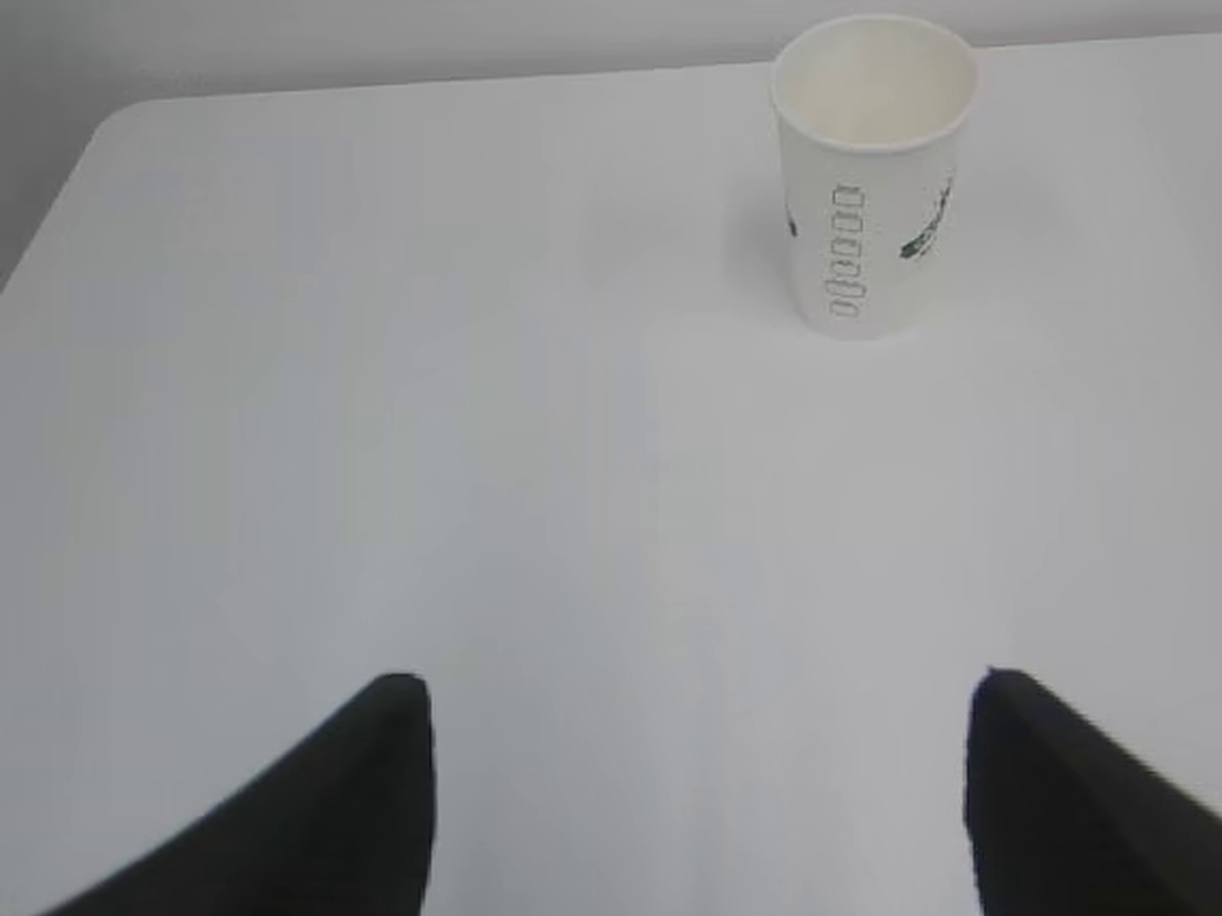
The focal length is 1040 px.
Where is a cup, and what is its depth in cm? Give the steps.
Pixel: (872, 173)
Edges: (781, 176), (955, 176)
Size in pixels = 955 - 781 = 174 px
Real size ~ 6.9 cm
Depth = focal length * real size / size in pixels = 1040 * 6.9 / 174 = 41.2 cm
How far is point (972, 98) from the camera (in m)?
0.398
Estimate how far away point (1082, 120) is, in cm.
57.5
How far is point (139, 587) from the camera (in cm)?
42.8
